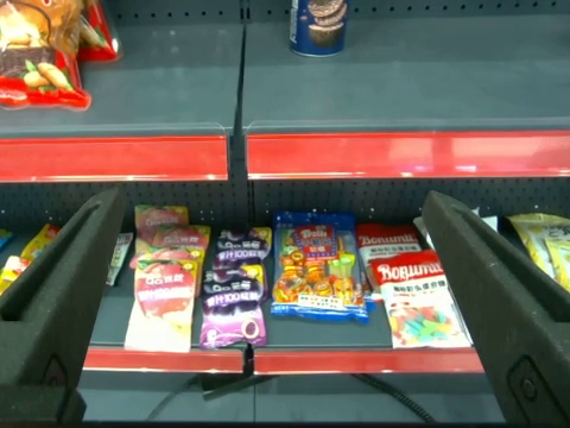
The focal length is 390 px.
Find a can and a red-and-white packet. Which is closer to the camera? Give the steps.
Can: pixel (320, 31), depth ≈ 44.1 cm
Red-and-white packet: pixel (425, 316), depth ≈ 63.9 cm
Compare the depths: 44.1 < 63.9
Closer: can
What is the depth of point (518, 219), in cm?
80.0
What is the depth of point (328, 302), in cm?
64.8
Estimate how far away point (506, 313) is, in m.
0.091
